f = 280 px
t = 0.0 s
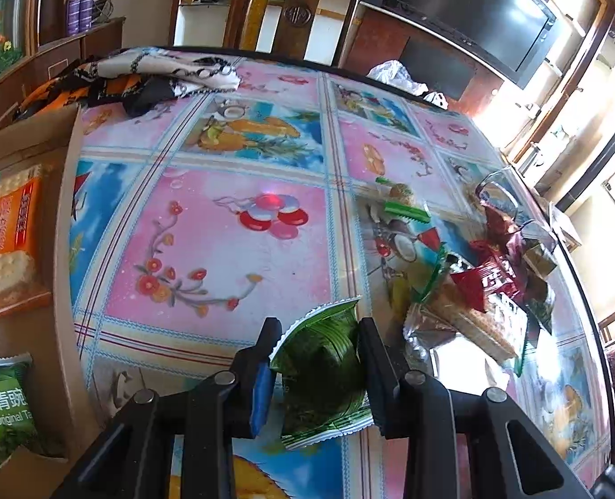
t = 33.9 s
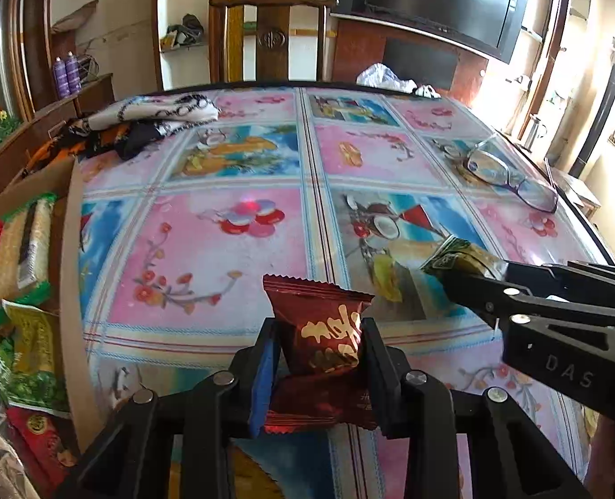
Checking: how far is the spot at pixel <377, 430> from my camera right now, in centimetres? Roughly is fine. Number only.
11
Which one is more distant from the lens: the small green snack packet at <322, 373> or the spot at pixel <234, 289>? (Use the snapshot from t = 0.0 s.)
spot at pixel <234, 289>
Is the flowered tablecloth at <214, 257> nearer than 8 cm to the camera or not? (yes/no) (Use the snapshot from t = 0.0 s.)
No
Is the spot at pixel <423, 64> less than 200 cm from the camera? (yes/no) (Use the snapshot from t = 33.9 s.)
Yes
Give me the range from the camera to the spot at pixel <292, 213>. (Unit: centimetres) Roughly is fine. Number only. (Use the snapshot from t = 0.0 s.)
19
